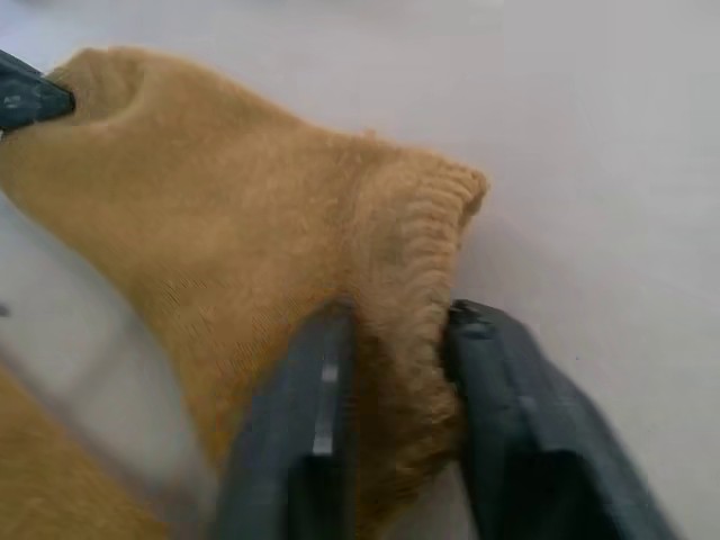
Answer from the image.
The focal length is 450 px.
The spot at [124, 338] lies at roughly 11.3 centimetres from the camera.
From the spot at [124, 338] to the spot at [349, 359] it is 7.0 centimetres.
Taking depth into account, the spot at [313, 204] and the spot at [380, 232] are 2.6 centimetres apart.
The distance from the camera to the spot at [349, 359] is 7.4 centimetres.
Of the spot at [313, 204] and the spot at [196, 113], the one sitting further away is the spot at [196, 113].
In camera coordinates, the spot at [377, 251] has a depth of 9.4 centimetres.
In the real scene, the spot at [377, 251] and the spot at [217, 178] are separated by 5.8 centimetres, point to point.
